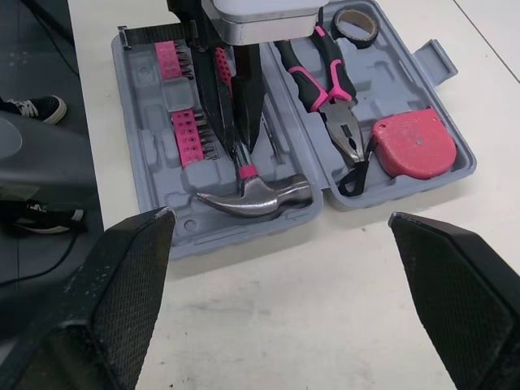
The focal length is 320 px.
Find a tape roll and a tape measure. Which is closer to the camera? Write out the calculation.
Tape roll: pixel (357, 24), depth ≈ 29.6 cm
Tape measure: pixel (413, 142), depth ≈ 23.8 cm
Compare the depths: 23.8 < 29.6
Answer: tape measure
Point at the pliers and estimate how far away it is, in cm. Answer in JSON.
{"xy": [339, 122], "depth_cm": 24.7}
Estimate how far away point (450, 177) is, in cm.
23.0
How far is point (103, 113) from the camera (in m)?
0.254
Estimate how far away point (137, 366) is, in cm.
7.1
